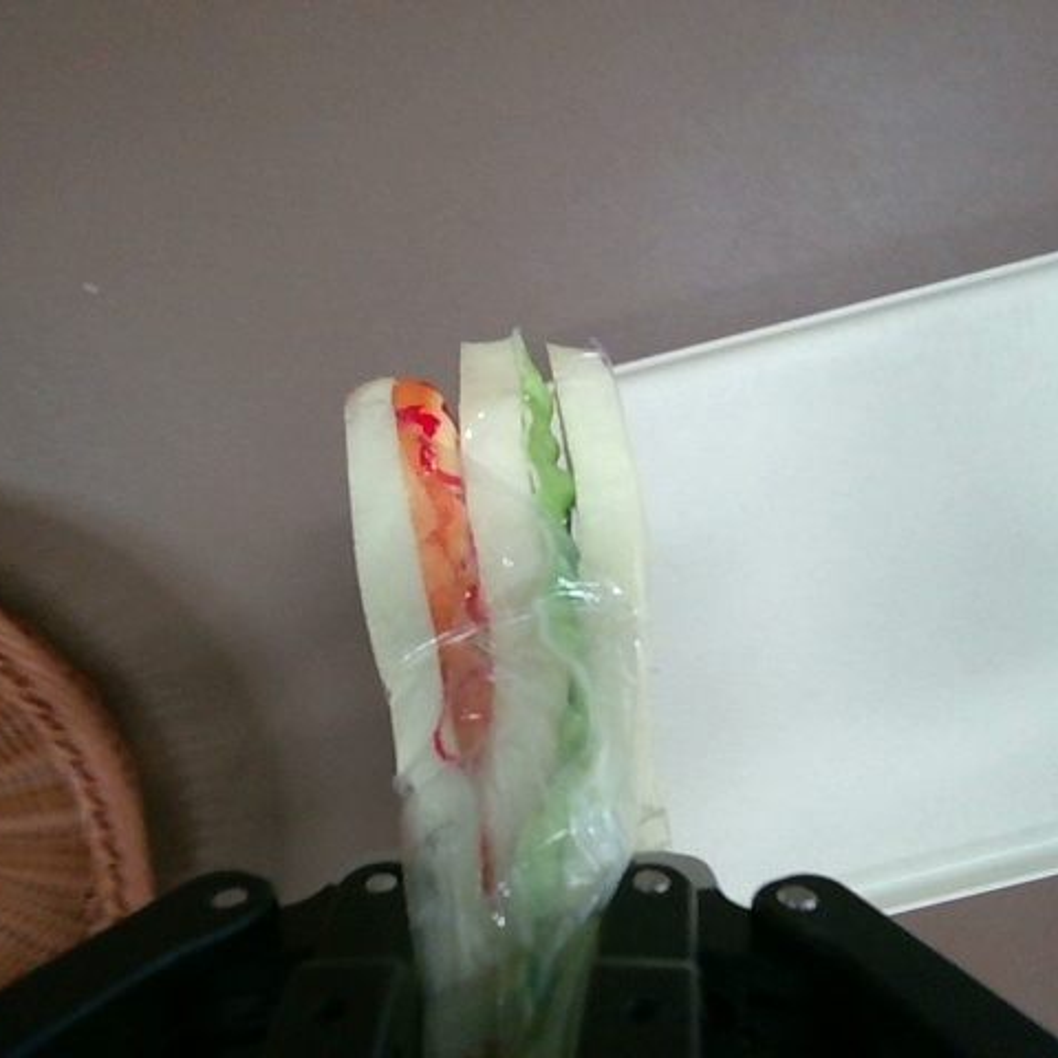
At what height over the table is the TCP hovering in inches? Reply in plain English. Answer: The tips are 8 in up.
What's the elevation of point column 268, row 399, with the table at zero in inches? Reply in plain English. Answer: It's 0 in up.
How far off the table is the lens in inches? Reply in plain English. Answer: It's 14 in up.
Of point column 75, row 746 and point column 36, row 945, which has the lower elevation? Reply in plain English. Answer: Point column 36, row 945 is lower.
